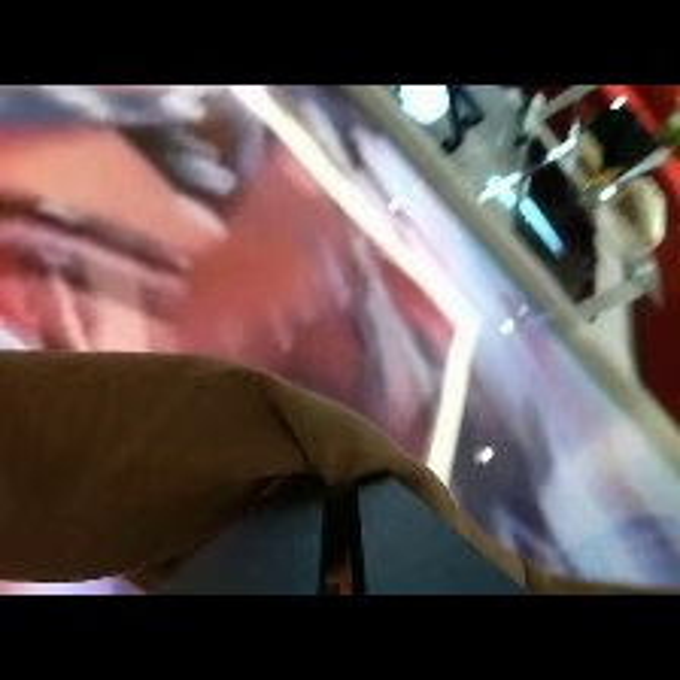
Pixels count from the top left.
- more distant of the spot at pixel (359, 299) / the spot at pixel (19, 210): The spot at pixel (359, 299)
- farther from lens, the spot at pixel (89, 116) or the spot at pixel (320, 262): The spot at pixel (320, 262)
- the spot at pixel (104, 198) depth estimate: 52.8 cm
- measured distance the spot at pixel (399, 229) to the spot at pixel (320, 262): 16.8 cm
- estimated 3D distance, the spot at pixel (329, 235) to the spot at pixel (19, 210): 31.8 cm
- the spot at pixel (104, 198) to the spot at pixel (89, 116) dist: 7.5 cm
- the spot at pixel (329, 235) z-depth: 71.4 cm
- lens-to-spot at pixel (399, 229) distance: 81.5 cm
